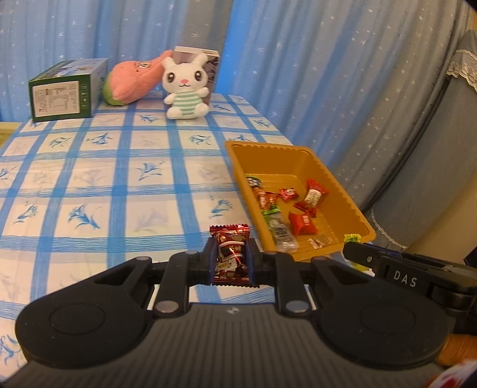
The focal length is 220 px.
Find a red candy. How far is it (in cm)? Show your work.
Position in the image: (302, 225)
Edge pixels: (301, 214), (304, 234)
Apparent size = √((304 − 301)² + (234 − 214)²) = 20 px
True size ≈ 3.5 cm
Depth = focal length × true size / apparent size = 220 × 3.5 / 20 = 38.5 cm
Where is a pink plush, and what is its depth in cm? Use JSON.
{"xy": [130, 80], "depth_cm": 53.7}
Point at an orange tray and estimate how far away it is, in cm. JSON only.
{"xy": [280, 166], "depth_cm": 50.0}
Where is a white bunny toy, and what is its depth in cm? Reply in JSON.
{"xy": [184, 80], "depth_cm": 53.1}
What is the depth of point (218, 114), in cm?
68.2
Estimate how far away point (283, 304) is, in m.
0.061
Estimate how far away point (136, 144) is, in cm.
46.4
